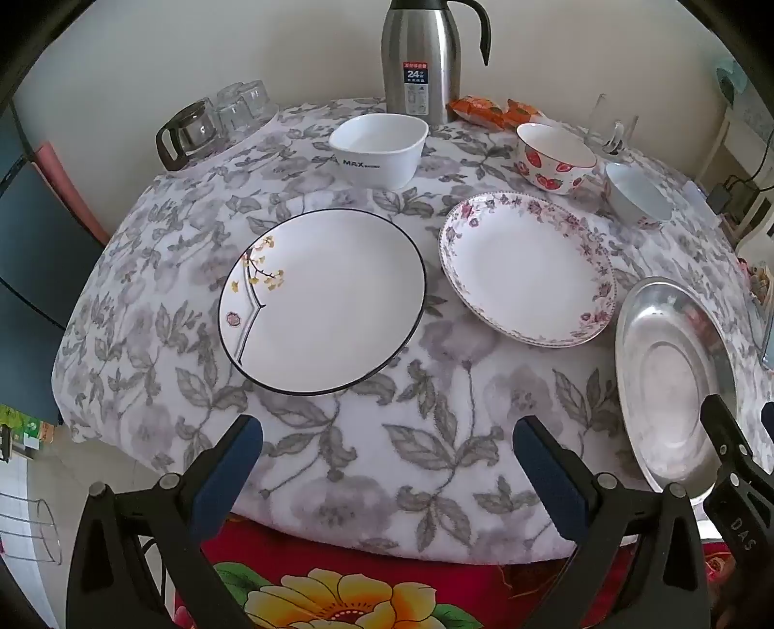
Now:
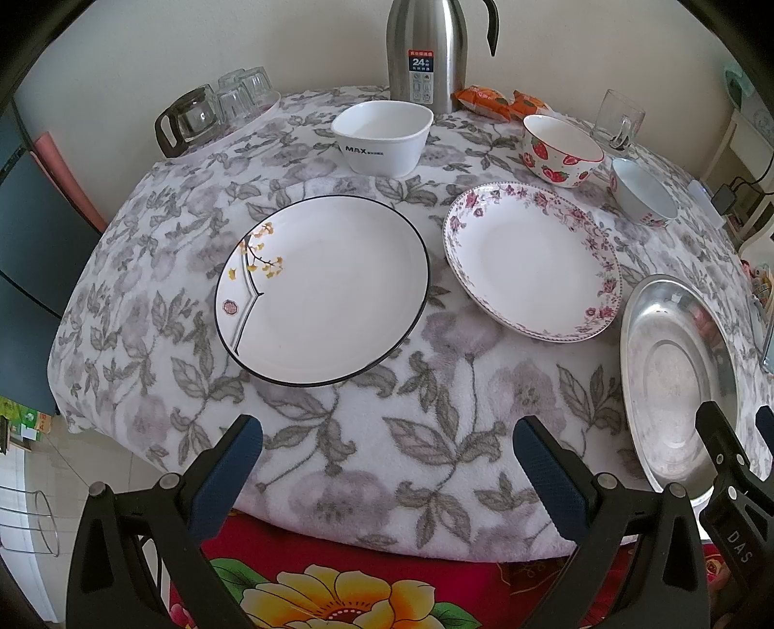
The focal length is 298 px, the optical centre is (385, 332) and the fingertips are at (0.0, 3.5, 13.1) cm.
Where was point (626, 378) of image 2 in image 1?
[622, 381]
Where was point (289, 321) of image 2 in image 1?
[290, 332]
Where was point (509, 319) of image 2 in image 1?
[504, 326]
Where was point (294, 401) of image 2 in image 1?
[297, 410]
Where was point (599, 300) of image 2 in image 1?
[593, 304]
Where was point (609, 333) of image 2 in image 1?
[604, 337]
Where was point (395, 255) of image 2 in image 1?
[392, 267]
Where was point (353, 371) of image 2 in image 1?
[353, 380]
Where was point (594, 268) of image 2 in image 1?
[588, 273]
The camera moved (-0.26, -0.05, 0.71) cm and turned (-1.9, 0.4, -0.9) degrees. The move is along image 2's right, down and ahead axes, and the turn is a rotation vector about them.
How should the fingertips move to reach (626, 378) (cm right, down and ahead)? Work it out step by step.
In image 1: (622, 381)
Lens distortion: too large to triangulate
Depth by eye ≈ 17.0 cm
Right of the camera ≈ 18.4 cm
Down from the camera ≈ 3.5 cm
Offset = (right, down, depth) - fingertips = (18.4, 3.5, 17.0) - (0.0, 3.5, 13.1) = (18.4, 0.0, 3.9) cm
Between the fingers? no
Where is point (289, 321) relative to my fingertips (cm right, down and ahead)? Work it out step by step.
In image 1: (290, 332)
Lens distortion: small
Without the rotation = (290, 332) rotated by (1.9, -0.4, 0.9) degrees = (288, 321)
Disparity in x = 288 - 289 = -1 px, too small to triangulate
Depth by eye ≈ 24.4 cm
Right of the camera ≈ -8.2 cm
Down from the camera ≈ -1.0 cm
Offset = (right, down, depth) - fingertips = (-8.2, -1.0, 24.4) - (0.0, 3.5, 13.1) = (-8.2, -4.5, 11.3) cm
Between the fingers? no
